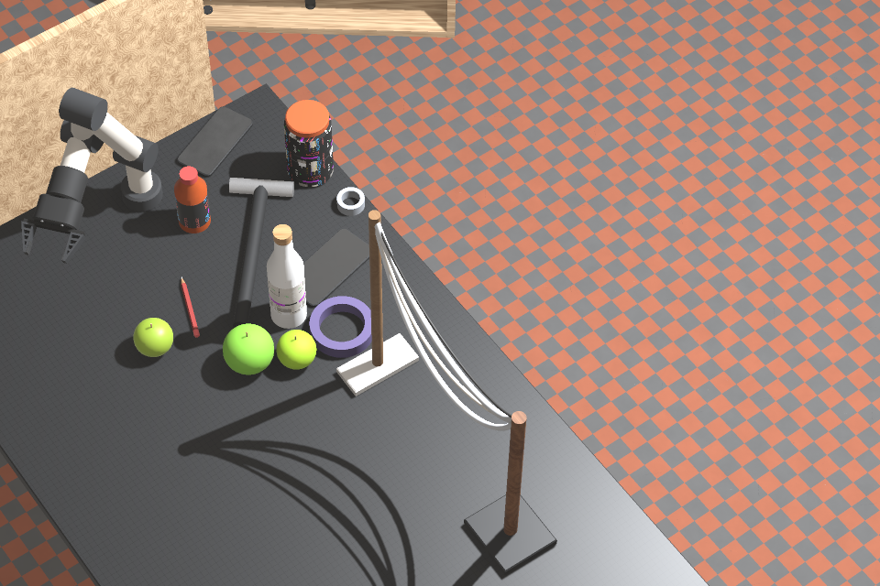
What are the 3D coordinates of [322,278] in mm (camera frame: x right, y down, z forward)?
(-198, -24, 3758)

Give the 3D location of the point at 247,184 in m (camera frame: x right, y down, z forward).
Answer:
(-0.332, -0.187, 3.848)

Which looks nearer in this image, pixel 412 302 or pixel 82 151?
pixel 412 302

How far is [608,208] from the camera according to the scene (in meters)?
4.672

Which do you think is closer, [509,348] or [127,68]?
[127,68]

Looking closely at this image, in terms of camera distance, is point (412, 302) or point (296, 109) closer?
point (412, 302)

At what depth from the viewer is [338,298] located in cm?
371.7

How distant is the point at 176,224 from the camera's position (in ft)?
12.563

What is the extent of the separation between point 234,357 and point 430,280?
1.235ft

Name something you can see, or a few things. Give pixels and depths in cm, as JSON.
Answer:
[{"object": "phone", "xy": [333, 265], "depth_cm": 377.5}, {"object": "hammer", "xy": [254, 235], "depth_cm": 378.6}]

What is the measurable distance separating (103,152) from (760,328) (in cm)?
135.4

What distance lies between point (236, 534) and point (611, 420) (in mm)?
1109

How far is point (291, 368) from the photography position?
364.4 cm

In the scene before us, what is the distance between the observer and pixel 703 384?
442.7 cm

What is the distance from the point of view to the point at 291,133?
3.772m

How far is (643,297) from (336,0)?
101.4cm

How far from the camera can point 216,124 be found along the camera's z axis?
12.943ft

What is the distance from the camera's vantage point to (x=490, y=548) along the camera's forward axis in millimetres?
3463
